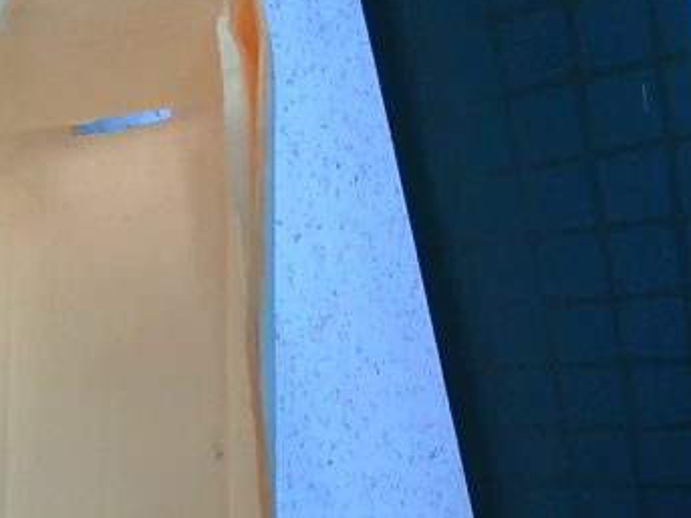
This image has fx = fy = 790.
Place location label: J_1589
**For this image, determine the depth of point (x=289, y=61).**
Approximately 0.336 metres.

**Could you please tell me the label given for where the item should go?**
The place location label is J_1589.

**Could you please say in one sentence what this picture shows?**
The picture shows part of a peach-orange, box-like container on a pale speckled surface, with a dark tiled floor beyond the edge.

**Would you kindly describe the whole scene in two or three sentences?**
A peach-orange container with a narrow slot fills the left side of the view. Beside it is a strip of pale, bluish-white surface with dark speckles. To the right, beyond the edge of that surface, is a dark blue floor with a grid of tile lines.

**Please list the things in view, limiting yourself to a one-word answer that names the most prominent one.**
Container

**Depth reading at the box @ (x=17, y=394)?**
Approximately 0.138 metres.

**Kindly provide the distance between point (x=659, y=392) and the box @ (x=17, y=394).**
Approximately 0.370 metres.

